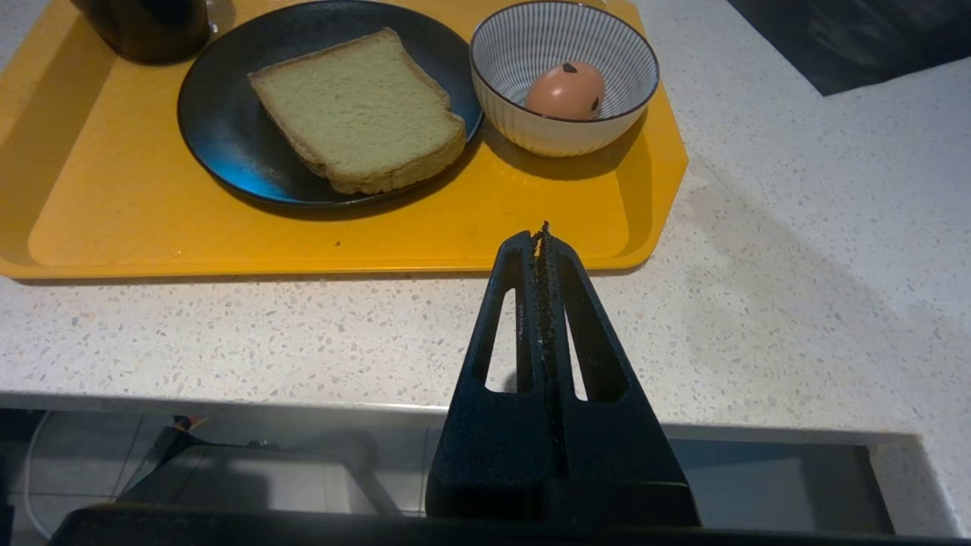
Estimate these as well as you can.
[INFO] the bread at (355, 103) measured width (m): 0.101
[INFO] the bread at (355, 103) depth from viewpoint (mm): 310
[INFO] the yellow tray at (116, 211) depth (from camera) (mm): 296
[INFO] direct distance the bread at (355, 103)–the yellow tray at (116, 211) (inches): 6.3
